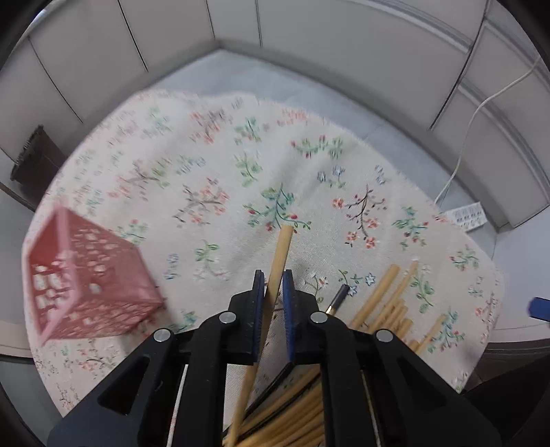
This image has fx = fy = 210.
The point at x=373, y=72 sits 18.1 inches from the camera.
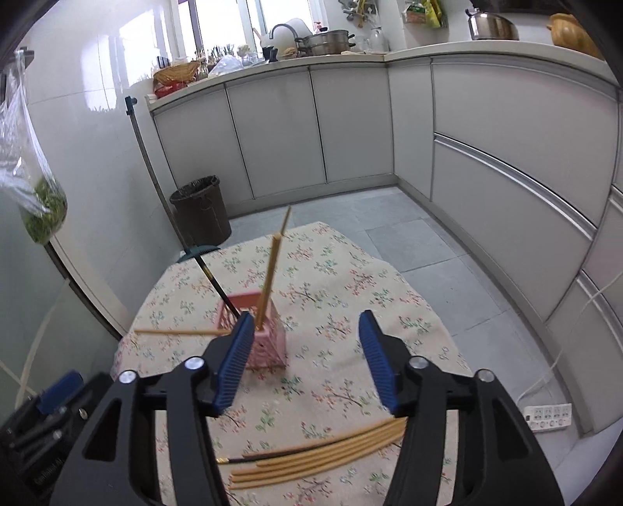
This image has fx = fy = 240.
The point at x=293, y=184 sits 49.5 inches from the camera.
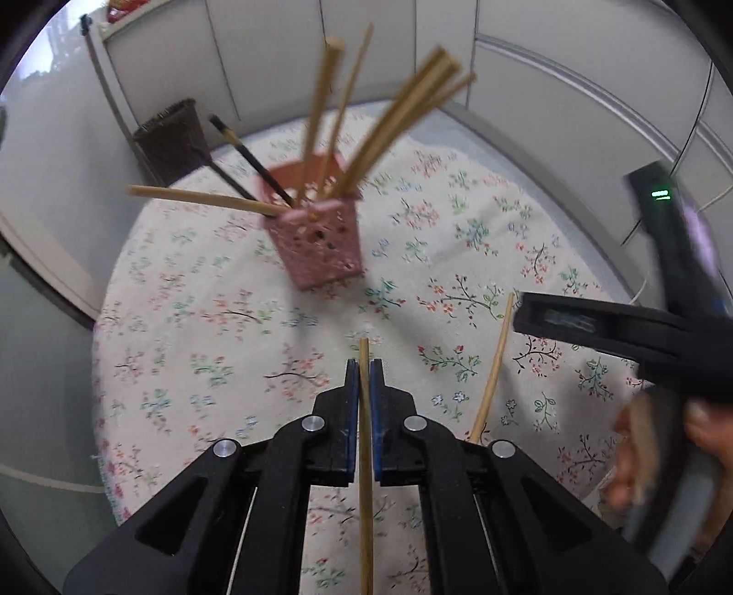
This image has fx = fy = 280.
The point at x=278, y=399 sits 8.7 inches from the camera.
